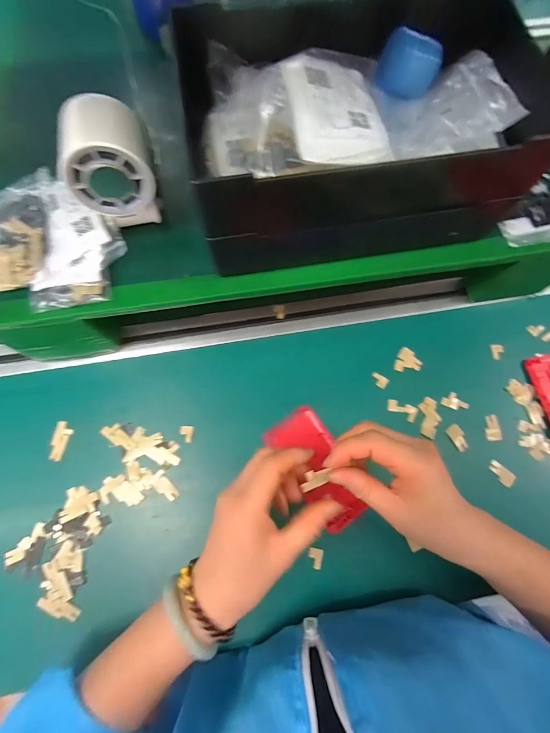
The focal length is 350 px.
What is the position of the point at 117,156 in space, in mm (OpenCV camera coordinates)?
(-112, -149, 246)

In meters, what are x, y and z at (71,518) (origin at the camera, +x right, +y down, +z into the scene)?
(-0.205, 0.153, 0.350)

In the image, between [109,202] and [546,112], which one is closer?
[109,202]

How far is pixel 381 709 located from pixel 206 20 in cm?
47.3

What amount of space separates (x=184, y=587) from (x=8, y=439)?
1.254m

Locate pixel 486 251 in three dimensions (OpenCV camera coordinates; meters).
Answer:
(0.202, -0.110, 0.332)

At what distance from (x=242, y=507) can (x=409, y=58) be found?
0.357 m

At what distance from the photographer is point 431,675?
213mm

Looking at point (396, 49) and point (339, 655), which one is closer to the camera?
point (339, 655)

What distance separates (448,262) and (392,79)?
167 mm

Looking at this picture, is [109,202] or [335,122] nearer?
[335,122]

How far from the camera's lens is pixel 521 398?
0.394 meters

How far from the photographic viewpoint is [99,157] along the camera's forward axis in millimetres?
241

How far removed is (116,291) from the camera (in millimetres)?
300

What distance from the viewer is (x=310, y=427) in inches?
14.71

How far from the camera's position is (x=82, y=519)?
349 millimetres

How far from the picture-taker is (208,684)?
11.30 inches

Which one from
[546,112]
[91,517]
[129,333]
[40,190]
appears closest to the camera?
[40,190]

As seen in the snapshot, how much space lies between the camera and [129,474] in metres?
0.366

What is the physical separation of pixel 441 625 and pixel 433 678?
0.180 feet

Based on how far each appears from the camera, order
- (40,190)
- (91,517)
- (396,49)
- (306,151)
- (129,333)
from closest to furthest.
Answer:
(306,151) < (396,49) < (40,190) < (91,517) < (129,333)

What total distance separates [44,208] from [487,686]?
0.475 m

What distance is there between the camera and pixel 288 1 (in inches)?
10.31
